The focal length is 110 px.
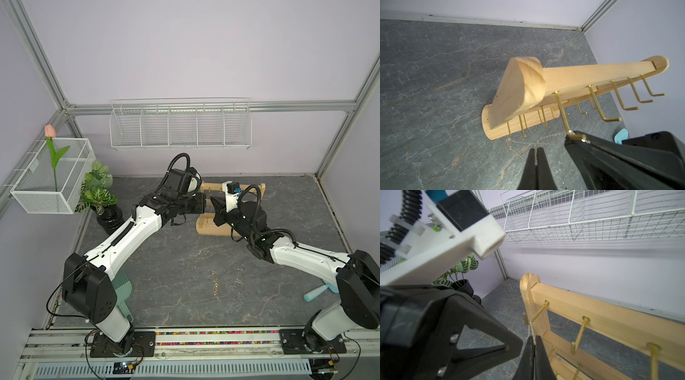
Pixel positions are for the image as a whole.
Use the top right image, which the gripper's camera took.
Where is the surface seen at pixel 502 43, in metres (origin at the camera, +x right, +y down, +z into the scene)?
(-0.111, -0.167, 0.381)

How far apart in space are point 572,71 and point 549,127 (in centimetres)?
31.1

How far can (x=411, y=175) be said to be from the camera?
0.212 meters

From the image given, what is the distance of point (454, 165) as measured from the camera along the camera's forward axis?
242 millimetres

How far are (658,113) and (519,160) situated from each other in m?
0.624

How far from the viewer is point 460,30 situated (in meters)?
0.333

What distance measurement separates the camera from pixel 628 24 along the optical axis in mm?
503

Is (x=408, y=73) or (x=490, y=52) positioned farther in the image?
(x=490, y=52)

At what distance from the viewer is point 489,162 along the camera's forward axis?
0.269 meters

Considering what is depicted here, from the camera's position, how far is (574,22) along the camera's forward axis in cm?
60.2

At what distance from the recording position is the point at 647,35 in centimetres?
46.3

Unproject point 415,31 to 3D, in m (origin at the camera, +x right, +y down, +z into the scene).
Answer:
(-0.314, -0.155, 0.283)

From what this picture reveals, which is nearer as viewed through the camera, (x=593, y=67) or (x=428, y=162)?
(x=593, y=67)

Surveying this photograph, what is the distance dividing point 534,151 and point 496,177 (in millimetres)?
253

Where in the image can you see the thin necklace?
(523, 142)

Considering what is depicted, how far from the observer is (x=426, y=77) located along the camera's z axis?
0.871ft

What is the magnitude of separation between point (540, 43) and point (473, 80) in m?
0.300

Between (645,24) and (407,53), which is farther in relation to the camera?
(645,24)
